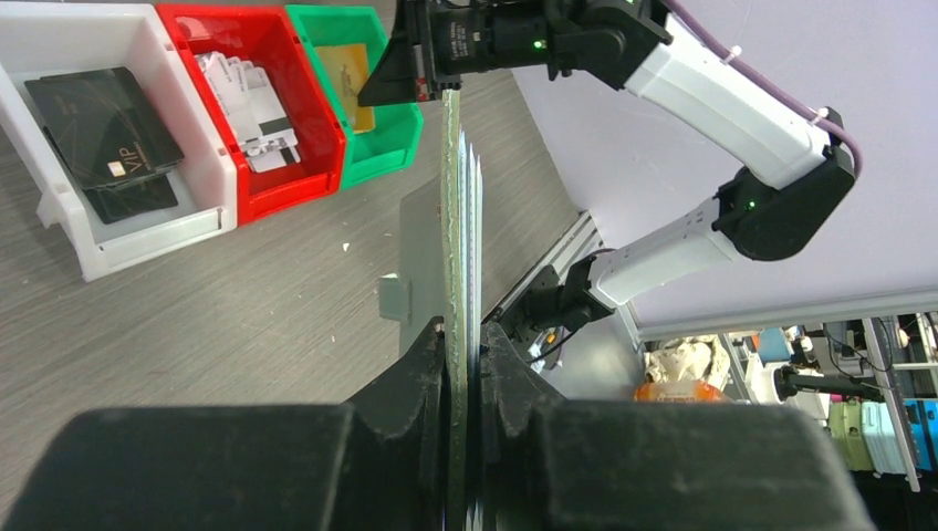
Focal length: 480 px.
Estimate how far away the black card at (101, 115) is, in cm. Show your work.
True span ≈ 9.0 cm
Edges: (80, 73), (134, 179)
Span in the image = √((134 − 80)² + (179 − 73)²) = 119 px
Depth = focal length × true span ÷ span in the image = 480 × 9.0 ÷ 119 = 36.3 cm
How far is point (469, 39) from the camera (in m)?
0.422
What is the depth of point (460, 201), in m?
0.114
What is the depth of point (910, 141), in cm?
66.2
